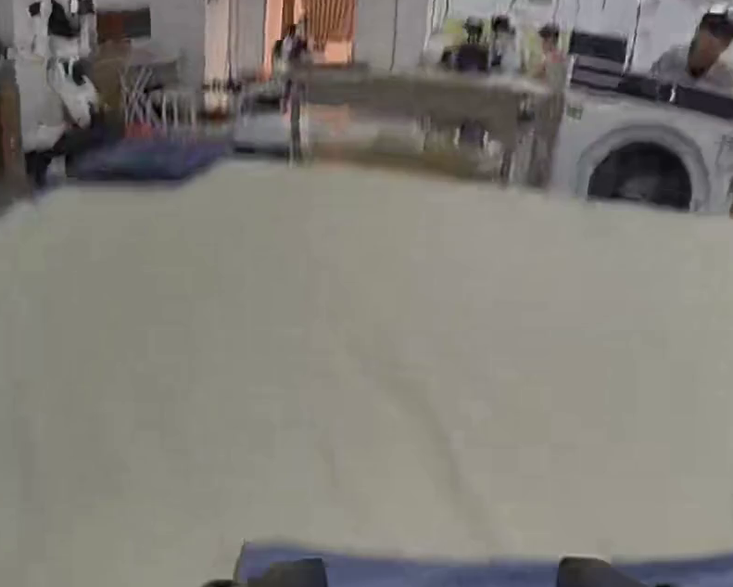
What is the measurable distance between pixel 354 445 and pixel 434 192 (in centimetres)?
66.0

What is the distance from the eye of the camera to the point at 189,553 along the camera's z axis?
0.878ft

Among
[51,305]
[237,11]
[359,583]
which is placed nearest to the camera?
[359,583]

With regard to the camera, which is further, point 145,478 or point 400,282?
point 400,282

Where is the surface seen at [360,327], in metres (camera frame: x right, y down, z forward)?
(-0.005, 0.032, 0.495)

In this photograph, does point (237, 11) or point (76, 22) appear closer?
point (76, 22)

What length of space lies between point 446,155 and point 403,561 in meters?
1.830

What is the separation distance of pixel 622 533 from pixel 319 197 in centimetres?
69.2

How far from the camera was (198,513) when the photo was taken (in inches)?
11.59

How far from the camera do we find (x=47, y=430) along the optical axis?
34.2cm

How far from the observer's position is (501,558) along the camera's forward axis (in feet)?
0.900

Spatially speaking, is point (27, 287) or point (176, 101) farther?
point (176, 101)

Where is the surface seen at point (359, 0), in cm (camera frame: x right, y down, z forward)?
(-16.8, -345.3, 566.5)

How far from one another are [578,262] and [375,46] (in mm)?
5945

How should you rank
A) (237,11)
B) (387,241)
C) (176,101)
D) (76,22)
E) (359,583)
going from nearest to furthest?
(359,583) < (387,241) < (76,22) < (176,101) < (237,11)

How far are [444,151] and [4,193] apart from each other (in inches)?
119.90

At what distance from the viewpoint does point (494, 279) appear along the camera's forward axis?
2.004 ft

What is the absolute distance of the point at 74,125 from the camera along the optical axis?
126.31 inches

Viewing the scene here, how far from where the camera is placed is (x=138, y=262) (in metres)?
0.600

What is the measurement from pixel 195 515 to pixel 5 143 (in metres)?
4.872

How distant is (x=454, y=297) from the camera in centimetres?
56.4

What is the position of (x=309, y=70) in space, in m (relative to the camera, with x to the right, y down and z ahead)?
(-0.194, -0.708, 1.590)

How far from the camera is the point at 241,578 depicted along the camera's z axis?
0.840 feet
